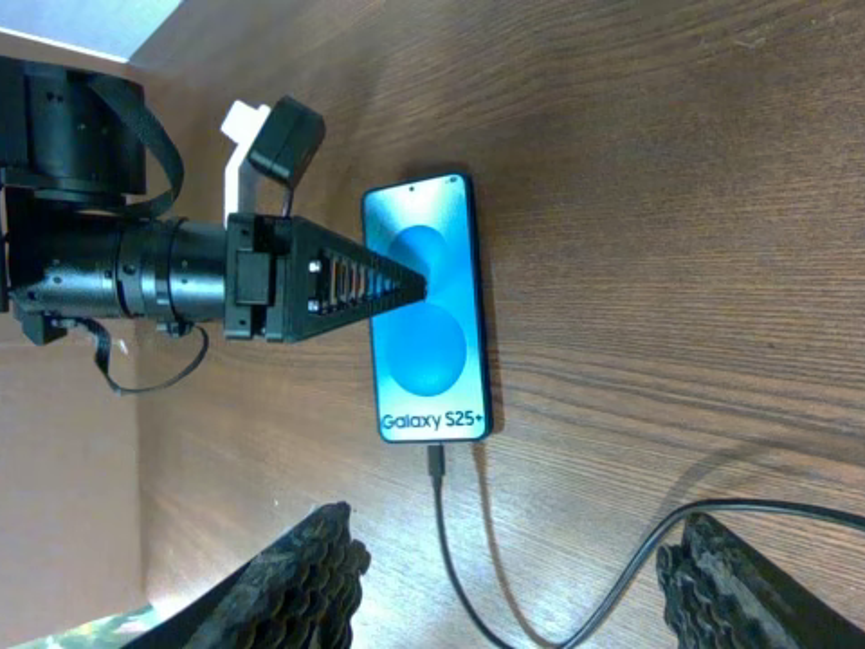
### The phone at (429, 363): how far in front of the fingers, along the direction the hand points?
24.0 centimetres.

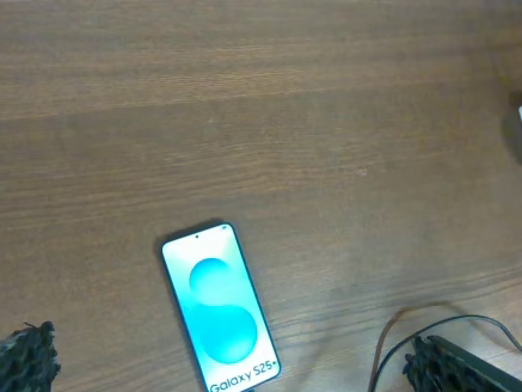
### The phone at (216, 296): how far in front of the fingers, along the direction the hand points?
22.9 centimetres.

